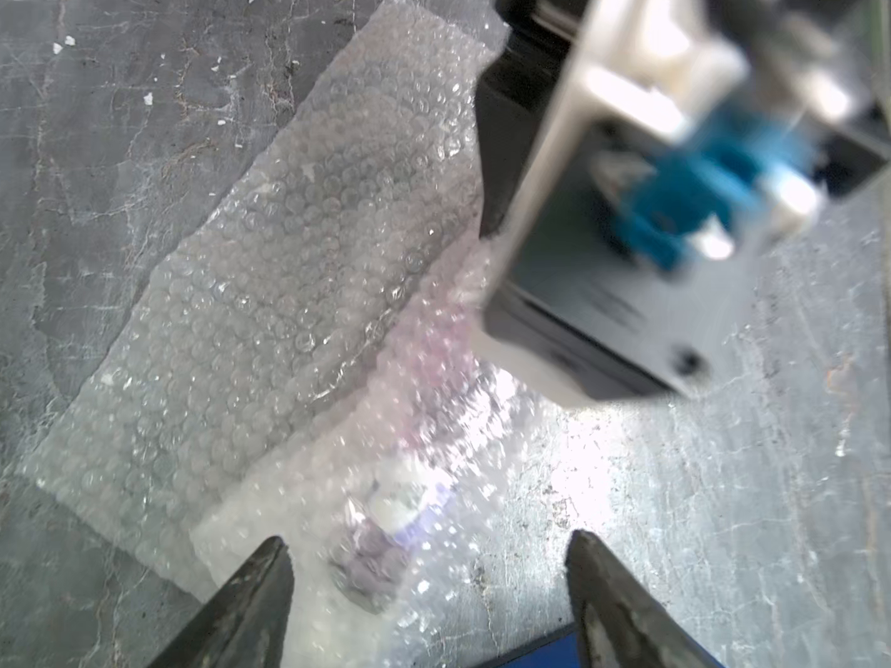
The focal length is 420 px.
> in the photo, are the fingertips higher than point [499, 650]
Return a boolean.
true
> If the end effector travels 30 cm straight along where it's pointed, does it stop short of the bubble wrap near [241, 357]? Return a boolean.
false
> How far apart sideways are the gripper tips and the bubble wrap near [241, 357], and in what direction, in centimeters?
left 8.8 cm
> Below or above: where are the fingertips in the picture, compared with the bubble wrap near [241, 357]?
below
